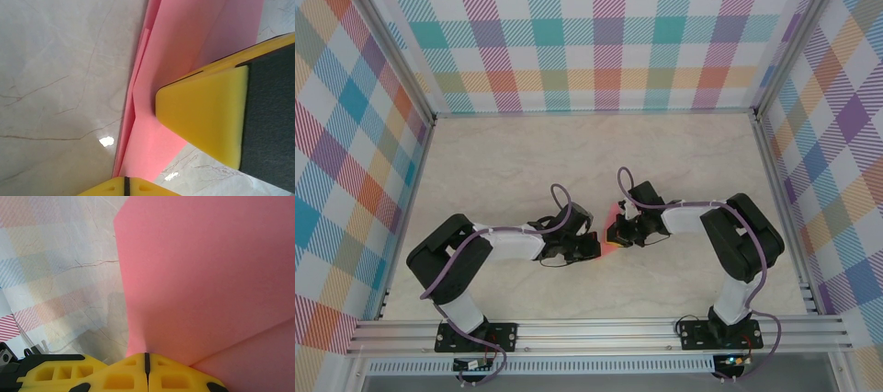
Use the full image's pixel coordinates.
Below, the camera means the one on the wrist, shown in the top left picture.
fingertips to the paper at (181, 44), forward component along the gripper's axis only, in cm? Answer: Close to 3.5 centimetres.
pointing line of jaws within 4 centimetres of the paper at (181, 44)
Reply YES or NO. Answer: NO
